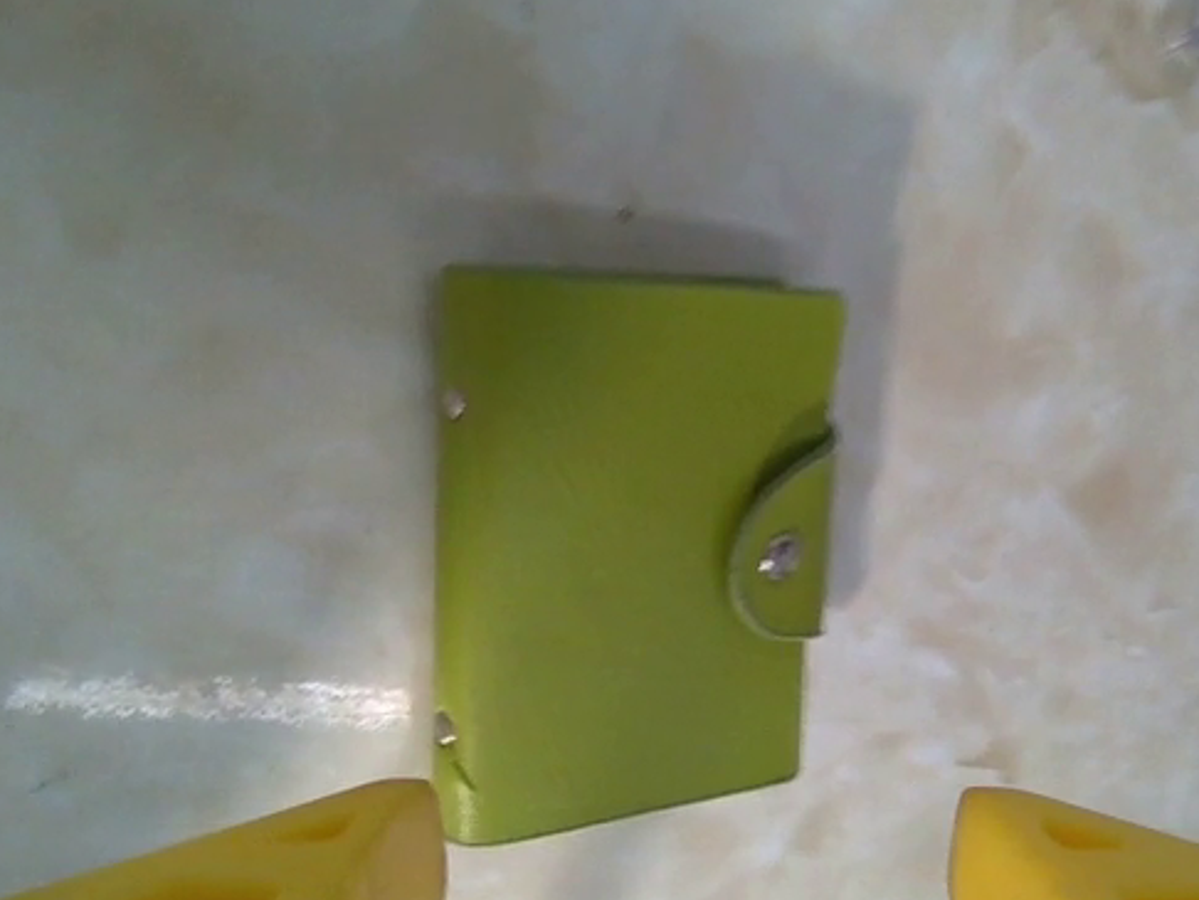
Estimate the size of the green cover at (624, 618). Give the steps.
Actual size ≈ 10.4 cm
Edges: (613, 818), (643, 276)
Size in the image = √((643 − 613)² + (818 − 276)²) = 543 px
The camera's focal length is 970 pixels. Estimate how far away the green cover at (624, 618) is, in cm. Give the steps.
Depth = focal length × actual size ÷ size in the image = 970 × 10.4 ÷ 543 = 18.6 cm
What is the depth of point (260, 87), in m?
0.152
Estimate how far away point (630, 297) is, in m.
0.169
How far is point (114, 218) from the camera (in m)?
0.146
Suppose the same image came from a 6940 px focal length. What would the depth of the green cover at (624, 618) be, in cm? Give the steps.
Depth = focal length × actual size ÷ size in the image = 6940 × 10.4 ÷ 543 = 132.9 cm
